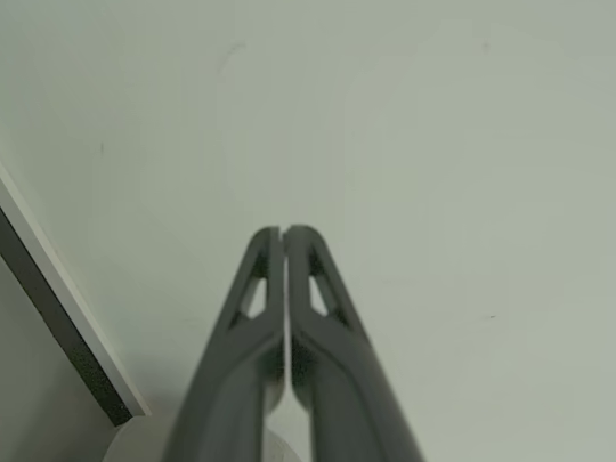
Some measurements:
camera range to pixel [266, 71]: 553 mm
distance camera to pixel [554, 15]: 516 mm
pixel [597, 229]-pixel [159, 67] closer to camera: Pixel [159, 67]
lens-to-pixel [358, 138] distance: 592 mm
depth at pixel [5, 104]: 582 mm
